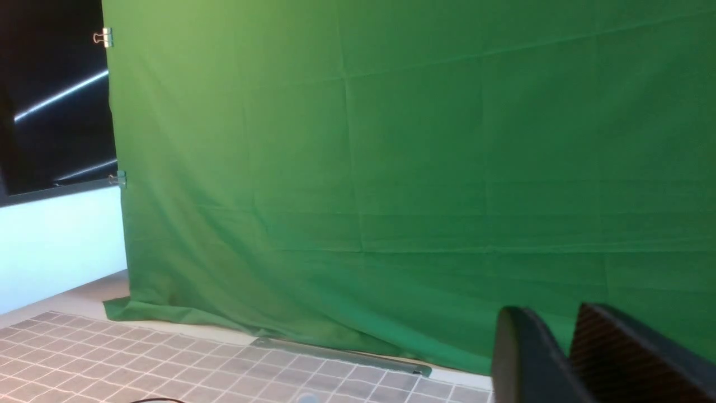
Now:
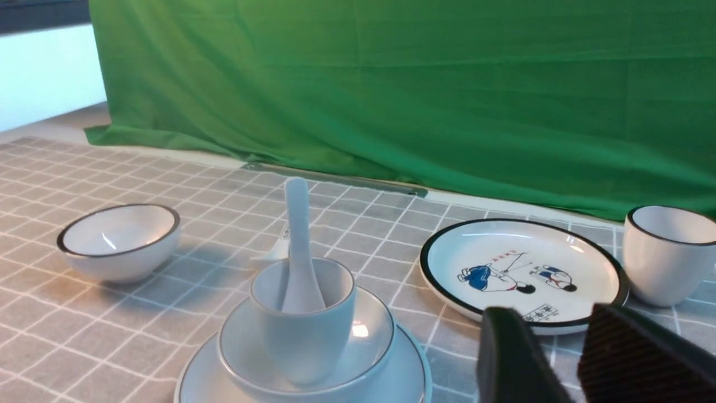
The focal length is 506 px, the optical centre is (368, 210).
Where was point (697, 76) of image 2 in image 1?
[667, 268]
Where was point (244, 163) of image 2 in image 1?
[254, 339]
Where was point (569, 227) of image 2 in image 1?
out of view
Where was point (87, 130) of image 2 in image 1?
[106, 303]
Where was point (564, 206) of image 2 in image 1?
hidden
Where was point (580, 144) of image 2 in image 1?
[571, 326]
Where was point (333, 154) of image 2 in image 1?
[340, 330]
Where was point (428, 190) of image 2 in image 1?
[432, 368]
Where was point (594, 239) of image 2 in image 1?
out of view
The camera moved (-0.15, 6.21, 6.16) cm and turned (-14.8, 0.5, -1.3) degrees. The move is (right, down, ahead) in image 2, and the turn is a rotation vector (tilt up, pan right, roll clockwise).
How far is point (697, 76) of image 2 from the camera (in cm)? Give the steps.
In image 1: (667, 268)
Lens distortion: small
Corrected for the turn = (667, 268) rotated by (14.8, -0.5, 1.3) degrees = (662, 143)
Disparity in y = 143 − 76 = 67 px
Pixels from centre = 143 − 210 = -67 px
Depth = (focal length × move down − pixels from centre × move ahead) / disparity = (506 × 6.21 − (-67) × 6.16) / 67 = (3142.26 − (-412.72)) / 67 = 3554.98 / 67 = 53.1 cm
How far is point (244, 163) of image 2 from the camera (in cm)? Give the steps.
In image 1: (254, 339)
Lens distortion: small
Corrected for the turn = (254, 339) rotated by (14.8, -0.5, 1.3) degrees = (252, 203)
Disparity in y = 203 − 163 = 40 px
Pixels from centre = 203 − 210 = -7 px
Depth = (focal length × move down − pixels from centre × move ahead) / disparity = (506 × 6.21 − (-7) × 6.16) / 40 = (3142.26 − (-43.12)) / 40 = 3185.38 / 40 = 79.6 cm
